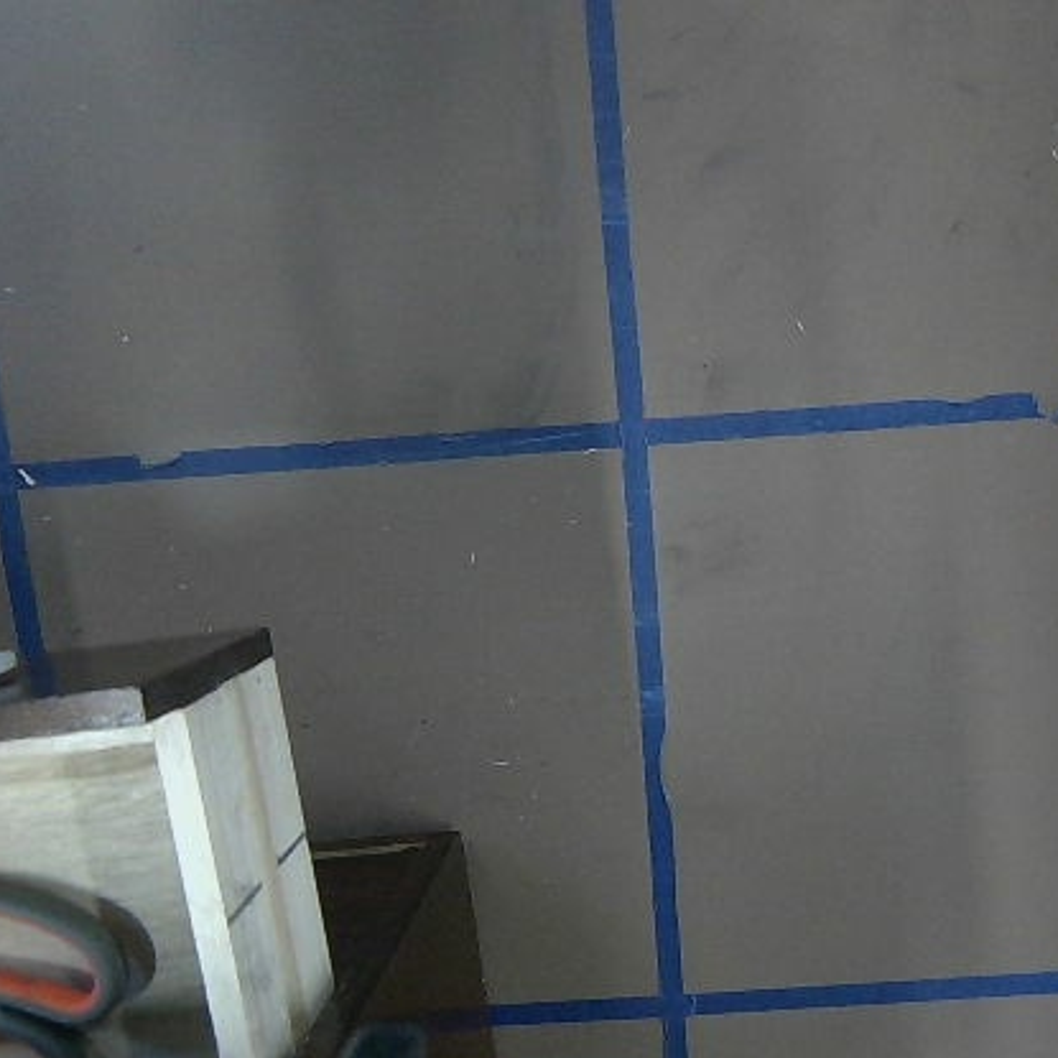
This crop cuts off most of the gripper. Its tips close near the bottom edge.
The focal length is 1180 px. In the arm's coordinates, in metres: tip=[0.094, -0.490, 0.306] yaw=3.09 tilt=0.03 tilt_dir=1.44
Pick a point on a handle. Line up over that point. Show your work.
Handle: at (75, 982)
Where the gripper would land: (727, 653)
Error right in the image ≈ -0.184 m
Error up in the image ≈ -0.063 m
Image right, in the arm's axes = (cos(yaw), sin(yaw)) = (cos(3.09), sin(3.09)) = (-0.999, 0.052)
Image up, in the arm's axes = (-sin(yaw), cos(yaw)) = (-0.052, -0.999)
Move = error right * image right + error up * image up = -0.184 * (-0.999, 0.052) + (-0.063) * (-0.052, -0.999) = (0.187, 0.053) m
Target = tip + move = (0.094, -0.490) + (0.187, 0.053) = (0.281, -0.437) m
Distance to move = sqrt(0.187^2 + 0.053^2) = 0.194 m
Already lined up (within 0.02 m)? 0.194 >= 0.02, so no
